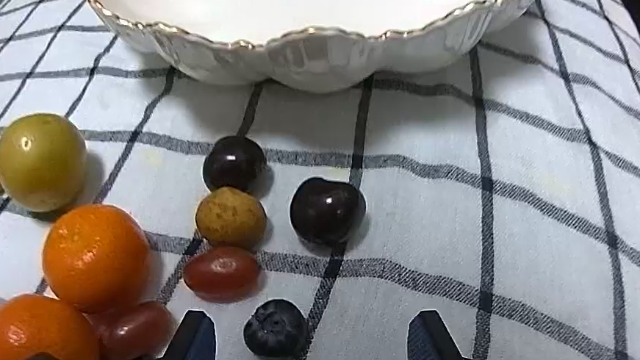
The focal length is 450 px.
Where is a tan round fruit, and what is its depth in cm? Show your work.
Pixel: (230, 217)
Opposite edges: (196, 213), (268, 223)
Span in pixels = sqrt((268 - 196)^2 + (223 - 213)^2) = 73 px
Physical span ≈ 2.9 cm
Depth = focal length * physical span / span in pixels = 450 * 2.9 / 73 = 17.9 cm
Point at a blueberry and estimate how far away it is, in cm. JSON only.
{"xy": [276, 328], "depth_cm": 15.1}
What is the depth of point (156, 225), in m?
0.195
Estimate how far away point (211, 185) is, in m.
0.192
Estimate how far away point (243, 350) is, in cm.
15.9
